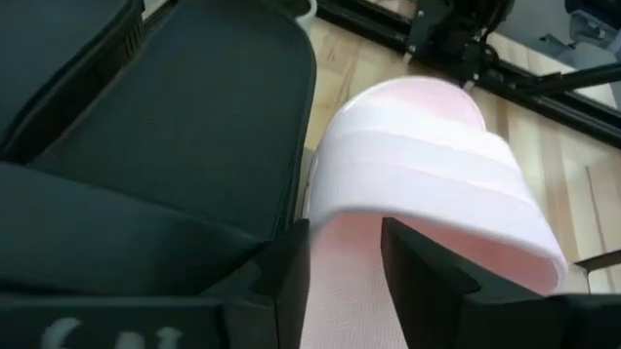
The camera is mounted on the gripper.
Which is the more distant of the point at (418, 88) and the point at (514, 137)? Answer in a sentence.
The point at (514, 137) is more distant.
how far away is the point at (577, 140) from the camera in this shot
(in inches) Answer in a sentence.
It's 19.4 inches away.
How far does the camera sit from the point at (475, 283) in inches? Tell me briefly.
Maybe 2.4 inches.
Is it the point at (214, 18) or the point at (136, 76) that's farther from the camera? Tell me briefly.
the point at (214, 18)
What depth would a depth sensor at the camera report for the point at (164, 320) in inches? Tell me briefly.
Estimated at 1.4 inches.
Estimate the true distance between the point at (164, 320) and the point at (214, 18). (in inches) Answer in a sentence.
It comes to 6.7 inches.
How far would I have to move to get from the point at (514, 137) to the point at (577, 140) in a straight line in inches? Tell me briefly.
Around 4.9 inches, point to point.
